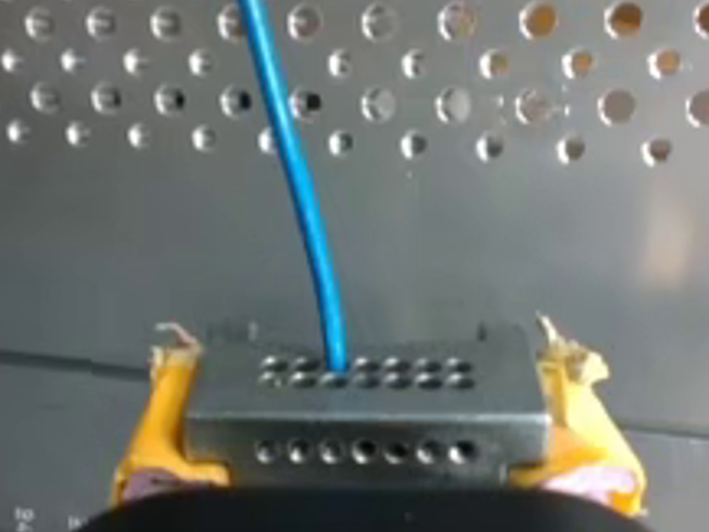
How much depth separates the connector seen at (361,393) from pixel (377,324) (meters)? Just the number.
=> 0.152
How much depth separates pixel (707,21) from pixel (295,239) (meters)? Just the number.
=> 0.041
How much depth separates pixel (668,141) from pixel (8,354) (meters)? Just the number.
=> 0.074
